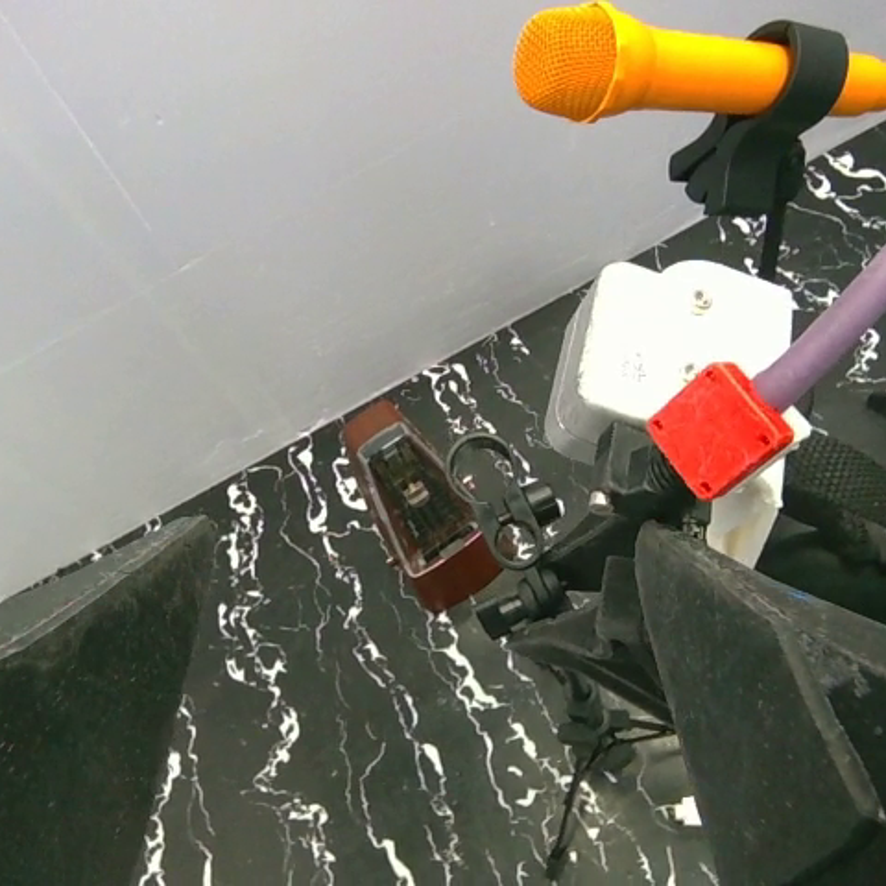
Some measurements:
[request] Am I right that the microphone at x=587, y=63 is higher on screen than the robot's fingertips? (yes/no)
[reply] Yes.
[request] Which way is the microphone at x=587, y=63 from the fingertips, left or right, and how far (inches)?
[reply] 2.7 in right.
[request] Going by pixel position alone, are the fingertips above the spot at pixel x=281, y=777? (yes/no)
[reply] Yes.
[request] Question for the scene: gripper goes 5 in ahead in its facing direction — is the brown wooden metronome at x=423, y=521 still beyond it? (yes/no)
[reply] Yes.
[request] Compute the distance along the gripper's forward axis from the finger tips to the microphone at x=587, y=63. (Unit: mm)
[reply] ~246 mm.
